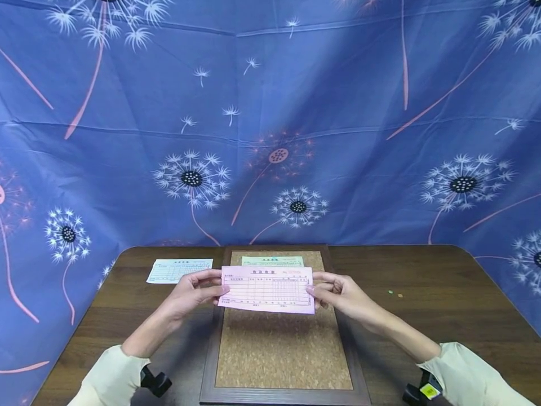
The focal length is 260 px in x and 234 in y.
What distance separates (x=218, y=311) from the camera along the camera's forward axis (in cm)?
59.9

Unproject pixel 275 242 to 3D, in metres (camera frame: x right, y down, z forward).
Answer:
(0.014, 0.130, 0.778)

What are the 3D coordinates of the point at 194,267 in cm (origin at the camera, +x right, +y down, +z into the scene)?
(-21.3, 20.0, 71.7)

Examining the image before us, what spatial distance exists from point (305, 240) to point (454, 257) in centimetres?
41.4

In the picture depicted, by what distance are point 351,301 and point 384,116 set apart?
372 mm

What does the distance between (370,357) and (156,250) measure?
63.4 centimetres

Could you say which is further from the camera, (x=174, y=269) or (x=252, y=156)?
(x=174, y=269)

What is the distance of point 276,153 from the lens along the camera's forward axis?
54.1 centimetres

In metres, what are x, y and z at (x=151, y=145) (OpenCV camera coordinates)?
(-0.241, -0.128, 0.511)

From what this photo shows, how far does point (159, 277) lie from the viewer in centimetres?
68.6

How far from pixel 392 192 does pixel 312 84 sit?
370 mm

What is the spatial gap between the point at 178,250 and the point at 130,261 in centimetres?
13.7

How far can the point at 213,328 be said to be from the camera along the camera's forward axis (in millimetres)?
566

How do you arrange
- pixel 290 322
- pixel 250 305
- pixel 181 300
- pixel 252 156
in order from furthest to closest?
pixel 290 322
pixel 252 156
pixel 250 305
pixel 181 300

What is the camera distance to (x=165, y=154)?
1.747 ft

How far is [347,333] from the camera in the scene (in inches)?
22.43

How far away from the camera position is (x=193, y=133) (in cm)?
50.6

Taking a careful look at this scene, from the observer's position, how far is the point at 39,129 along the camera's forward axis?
452 millimetres

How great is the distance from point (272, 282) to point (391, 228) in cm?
45.2

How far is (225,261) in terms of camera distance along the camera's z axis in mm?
720

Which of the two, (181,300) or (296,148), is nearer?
(181,300)

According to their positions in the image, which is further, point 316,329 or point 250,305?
point 316,329

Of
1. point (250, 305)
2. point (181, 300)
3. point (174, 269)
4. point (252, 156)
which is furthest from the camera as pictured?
point (174, 269)
